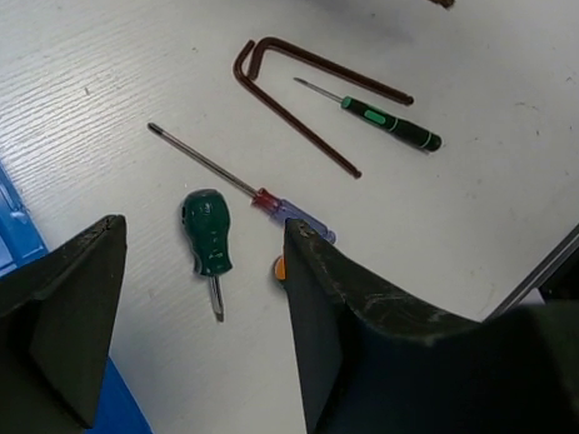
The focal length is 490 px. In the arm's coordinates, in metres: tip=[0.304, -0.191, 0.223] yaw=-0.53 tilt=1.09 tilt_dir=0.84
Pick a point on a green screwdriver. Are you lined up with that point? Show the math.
Green screwdriver: at (203, 211)
Going straight down, the gripper lands at: (105, 244)
Offset right in the picture ≈ 0.062 m
Offset up in the picture ≈ 0.023 m
Picture right, in the arm's axes = (cos(yaw), sin(yaw)) = (cos(-0.53), sin(-0.53)) = (0.863, -0.506)
Picture up, in the arm's axes = (-sin(yaw), cos(yaw)) = (0.506, 0.863)
Move = offset right × picture right + offset up × picture up = 0.062 × (0.863, -0.506) + 0.023 × (0.506, 0.863) = (0.065, -0.012) m
Target = tip + move = (0.304, -0.191) + (0.065, -0.012) = (0.369, -0.203) m
Length of the move = √(0.065² + (-0.012)²) = 0.066 m
Lined up (within 0.02 m)? 0.066 ≥ 0.02, so no
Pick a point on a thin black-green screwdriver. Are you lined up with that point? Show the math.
Thin black-green screwdriver: at (403, 130)
Going straight down, the gripper lands at: (105, 244)
Offset right in the picture ≈ 0.250 m
Offset up in the picture ≈ 0.101 m
Picture right, in the arm's axes = (cos(yaw), sin(yaw)) = (cos(-0.53), sin(-0.53)) = (0.863, -0.506)
Picture up, in the arm's axes = (-sin(yaw), cos(yaw)) = (0.506, 0.863)
Move = offset right × picture right + offset up × picture up = 0.250 × (0.863, -0.506) + 0.101 × (0.506, 0.863) = (0.267, -0.039) m
Target = tip + move = (0.304, -0.191) + (0.267, -0.039) = (0.571, -0.230) m
Length of the move = √(0.267² + (-0.039)²) = 0.270 m
Lined up (within 0.02 m)? 0.270 ≥ 0.02, so no
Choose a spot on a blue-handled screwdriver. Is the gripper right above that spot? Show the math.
Blue-handled screwdriver: at (275, 206)
Going straight down, the gripper lands at: (105, 244)
Offset right in the picture ≈ 0.127 m
Offset up in the picture ≈ 0.030 m
Picture right, in the arm's axes = (cos(yaw), sin(yaw)) = (cos(-0.53), sin(-0.53)) = (0.863, -0.506)
Picture up, in the arm's axes = (-sin(yaw), cos(yaw)) = (0.506, 0.863)
Move = offset right × picture right + offset up × picture up = 0.127 × (0.863, -0.506) + 0.030 × (0.506, 0.863) = (0.125, -0.038) m
Target = tip + move = (0.304, -0.191) + (0.125, -0.038) = (0.429, -0.229) m
Length of the move = √(0.125² + (-0.038)²) = 0.131 m
Lined up (within 0.02 m)? 0.131 ≥ 0.02, so no
